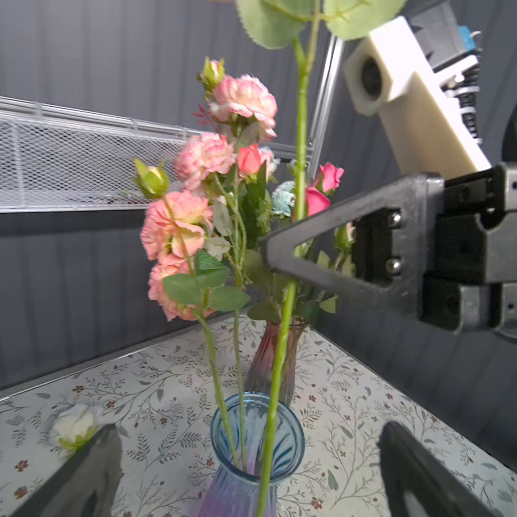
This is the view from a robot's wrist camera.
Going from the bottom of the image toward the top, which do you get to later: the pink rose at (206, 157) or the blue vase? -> The pink rose
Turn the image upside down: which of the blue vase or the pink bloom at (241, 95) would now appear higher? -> The blue vase
